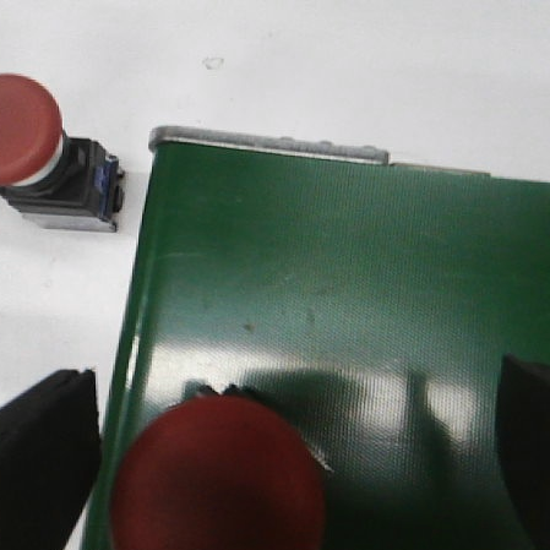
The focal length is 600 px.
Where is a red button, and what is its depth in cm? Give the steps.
Position in the image: (3, 129)
Opposite edges: (3, 75), (3, 184)
Apparent size = 184 - 75 = 109 px
Real size ≈ 3.6 cm
Depth = focal length × real size / apparent size = 600 × 3.6 / 109 = 19.8 cm
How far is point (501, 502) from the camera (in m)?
0.17
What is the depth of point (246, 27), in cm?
28.5
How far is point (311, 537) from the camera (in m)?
0.11
